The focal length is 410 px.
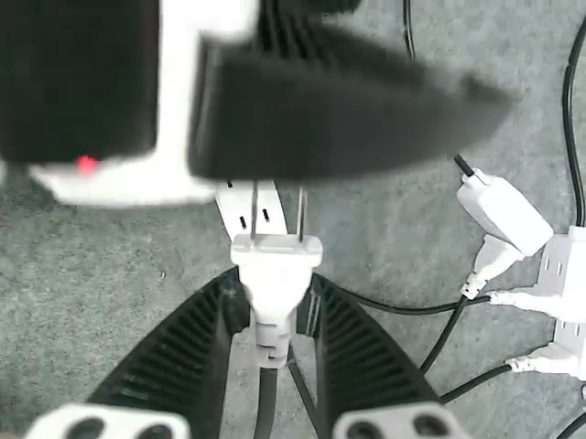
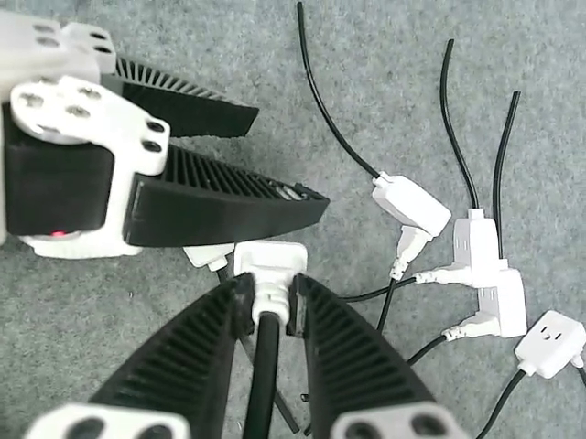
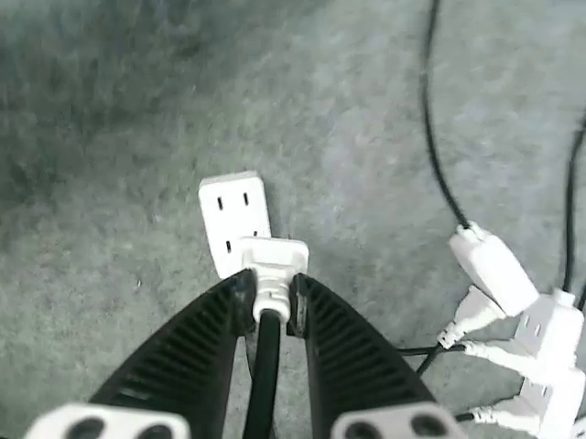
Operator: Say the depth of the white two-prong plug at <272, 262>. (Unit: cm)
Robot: About 13.8 centimetres
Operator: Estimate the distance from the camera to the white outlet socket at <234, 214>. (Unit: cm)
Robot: About 19.3 centimetres
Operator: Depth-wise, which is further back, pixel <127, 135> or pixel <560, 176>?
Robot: Pixel <560, 176>
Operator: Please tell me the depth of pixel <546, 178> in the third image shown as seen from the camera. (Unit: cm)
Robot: About 24.5 centimetres
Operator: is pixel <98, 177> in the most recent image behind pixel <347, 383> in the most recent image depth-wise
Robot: Yep
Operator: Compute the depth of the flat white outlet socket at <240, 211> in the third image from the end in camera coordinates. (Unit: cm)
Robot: About 20.2 centimetres
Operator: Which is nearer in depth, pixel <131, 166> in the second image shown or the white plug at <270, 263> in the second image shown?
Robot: Pixel <131, 166> in the second image shown
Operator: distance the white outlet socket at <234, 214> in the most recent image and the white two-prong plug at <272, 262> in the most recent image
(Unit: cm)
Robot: About 6.2 centimetres
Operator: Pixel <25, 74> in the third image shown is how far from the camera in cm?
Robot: About 18.1 centimetres
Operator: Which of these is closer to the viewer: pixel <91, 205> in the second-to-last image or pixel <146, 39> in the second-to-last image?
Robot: Pixel <91, 205> in the second-to-last image
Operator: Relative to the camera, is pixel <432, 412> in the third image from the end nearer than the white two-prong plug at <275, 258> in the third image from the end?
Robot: Yep
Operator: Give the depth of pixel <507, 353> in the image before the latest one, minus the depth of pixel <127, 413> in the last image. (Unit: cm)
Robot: 26.6 centimetres
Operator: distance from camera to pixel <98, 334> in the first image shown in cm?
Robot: About 22.1 centimetres
